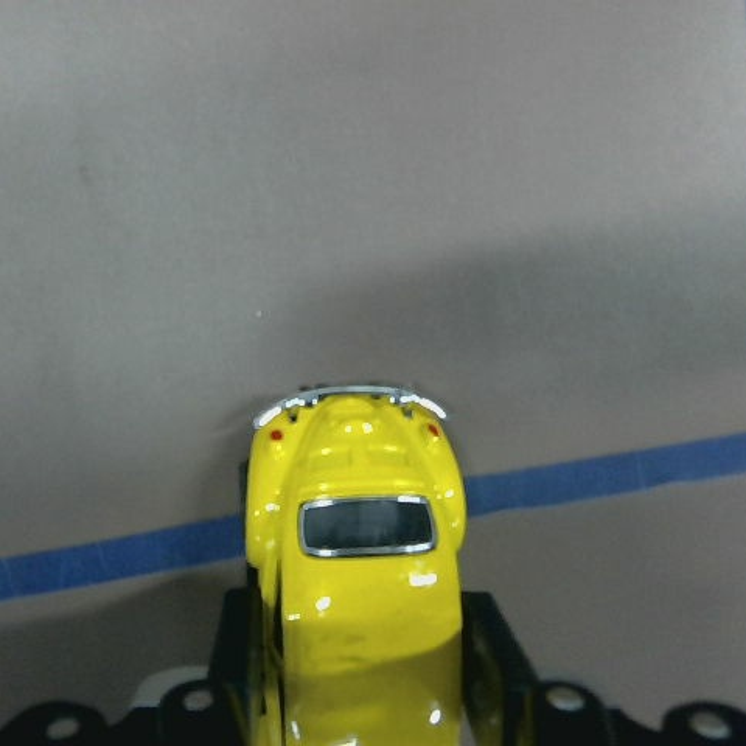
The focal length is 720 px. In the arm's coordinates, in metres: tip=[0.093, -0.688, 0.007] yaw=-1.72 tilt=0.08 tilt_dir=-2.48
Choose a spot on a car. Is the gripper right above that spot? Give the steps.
Car: at (353, 485)
Where the gripper would land: (356, 633)
Gap right in the image ≈ -0.002 m
Gap up in the image ≈ 0.039 m
Image right, in the arm's axes = (cos(yaw), sin(yaw)) = (cos(-1.72), sin(-1.72)) = (-0.149, -0.989)
Image up, in the arm's axes = (-sin(yaw), cos(yaw)) = (0.989, -0.149)
Move = gap right × image right + gap up × image up = -0.002 × (-0.149, -0.989) + 0.039 × (0.989, -0.149) = (0.039, -0.004) m
Goal = tip + move = (0.093, -0.688) + (0.039, -0.004) = (0.132, -0.692) m
Distance to move = √(0.039² + (-0.004)²) = 0.039 m
Lined up (within 0.02 m)? 0.039 ≥ 0.02, so no
